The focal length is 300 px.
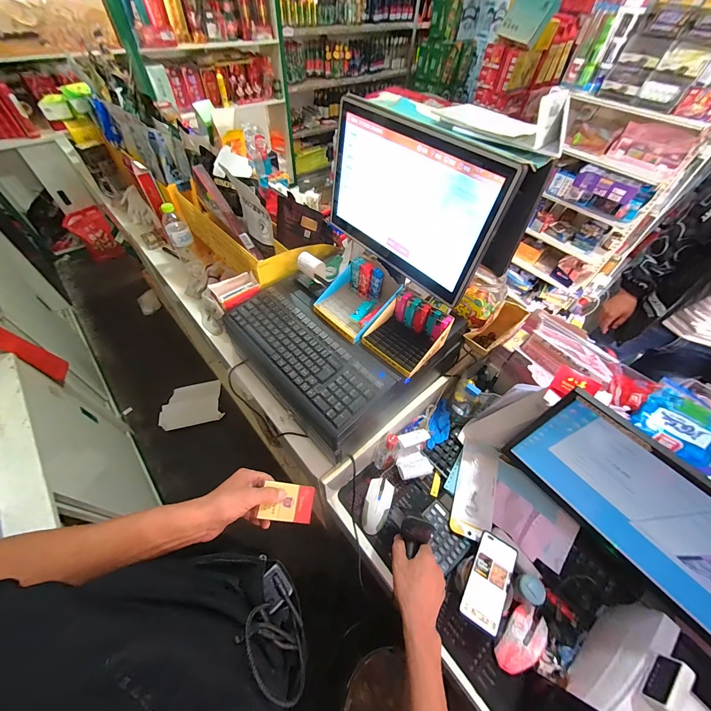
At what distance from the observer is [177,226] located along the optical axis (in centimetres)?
89.7

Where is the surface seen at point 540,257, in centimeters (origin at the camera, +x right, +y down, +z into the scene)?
(132.7, -70.0, 213.8)

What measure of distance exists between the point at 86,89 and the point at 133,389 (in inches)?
57.18

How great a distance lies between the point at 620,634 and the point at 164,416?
6.439 ft

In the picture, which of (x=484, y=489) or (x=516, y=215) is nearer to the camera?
(x=516, y=215)

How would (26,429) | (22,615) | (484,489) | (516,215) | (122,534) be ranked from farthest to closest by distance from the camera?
(26,429)
(484,489)
(516,215)
(122,534)
(22,615)

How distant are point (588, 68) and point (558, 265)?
38.39 inches

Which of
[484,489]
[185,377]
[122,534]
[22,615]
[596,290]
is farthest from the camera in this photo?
[596,290]

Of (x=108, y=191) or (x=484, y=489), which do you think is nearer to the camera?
(x=484, y=489)

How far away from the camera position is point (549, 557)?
2.123 feet

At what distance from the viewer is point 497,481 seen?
73.5 centimetres

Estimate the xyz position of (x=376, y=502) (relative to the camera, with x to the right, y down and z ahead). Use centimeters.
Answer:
(5.1, 34.8, 70.6)

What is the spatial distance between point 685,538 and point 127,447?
190.3 centimetres

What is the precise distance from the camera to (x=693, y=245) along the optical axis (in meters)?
0.937

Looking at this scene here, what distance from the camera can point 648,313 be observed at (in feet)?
3.462

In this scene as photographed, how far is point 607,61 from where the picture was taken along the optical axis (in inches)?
54.66

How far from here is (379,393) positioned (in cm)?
56.2

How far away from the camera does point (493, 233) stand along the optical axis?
45.5 centimetres

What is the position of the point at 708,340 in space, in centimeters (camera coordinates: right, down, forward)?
(119.8, -5.2, 101.4)

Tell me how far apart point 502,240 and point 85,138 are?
171.4cm

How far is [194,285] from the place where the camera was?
94.8 centimetres

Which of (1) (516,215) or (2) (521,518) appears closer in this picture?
(1) (516,215)

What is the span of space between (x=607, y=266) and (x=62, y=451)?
3294mm
